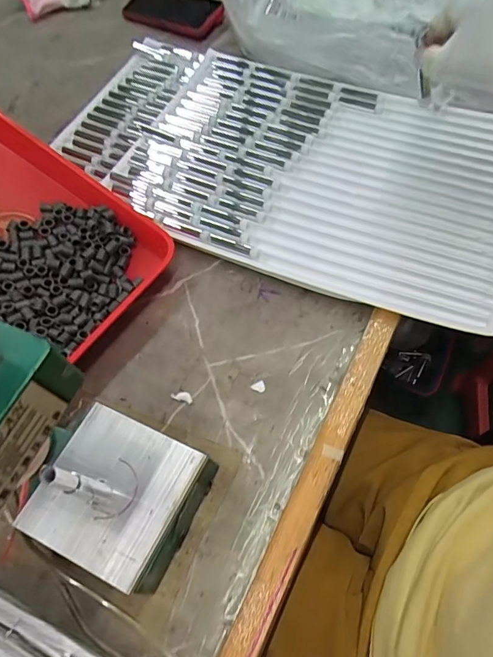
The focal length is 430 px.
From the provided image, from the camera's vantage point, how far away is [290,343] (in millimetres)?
466

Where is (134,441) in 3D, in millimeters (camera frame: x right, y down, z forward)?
(-97, 102, 382)

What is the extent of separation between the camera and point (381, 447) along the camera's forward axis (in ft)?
1.509

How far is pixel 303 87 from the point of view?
0.635m

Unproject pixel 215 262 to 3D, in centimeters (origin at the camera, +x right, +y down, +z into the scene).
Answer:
(-3.3, -7.5, 53.2)

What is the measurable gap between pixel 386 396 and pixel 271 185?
24.37 inches

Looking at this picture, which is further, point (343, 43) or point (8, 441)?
point (343, 43)

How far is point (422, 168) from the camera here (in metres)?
0.528

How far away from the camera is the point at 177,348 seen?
484 millimetres

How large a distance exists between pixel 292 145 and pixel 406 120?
0.155 m

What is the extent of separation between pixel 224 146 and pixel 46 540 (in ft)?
1.607

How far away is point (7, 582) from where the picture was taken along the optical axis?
37.7cm

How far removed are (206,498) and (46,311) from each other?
0.266 metres

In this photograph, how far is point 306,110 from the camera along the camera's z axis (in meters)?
0.607

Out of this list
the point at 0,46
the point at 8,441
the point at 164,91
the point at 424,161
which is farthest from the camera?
the point at 0,46

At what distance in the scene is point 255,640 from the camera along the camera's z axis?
1.018 feet

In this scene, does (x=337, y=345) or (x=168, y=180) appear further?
(x=168, y=180)

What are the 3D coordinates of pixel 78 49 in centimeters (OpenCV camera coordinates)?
(-26.0, -43.5, 78.5)

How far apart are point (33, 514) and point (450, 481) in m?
0.401

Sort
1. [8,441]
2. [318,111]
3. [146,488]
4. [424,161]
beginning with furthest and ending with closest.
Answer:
1. [318,111]
2. [424,161]
3. [146,488]
4. [8,441]

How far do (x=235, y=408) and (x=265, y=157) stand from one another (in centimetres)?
32.7

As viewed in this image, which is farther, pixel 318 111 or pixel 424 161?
pixel 318 111

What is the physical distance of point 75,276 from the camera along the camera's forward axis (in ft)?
1.687
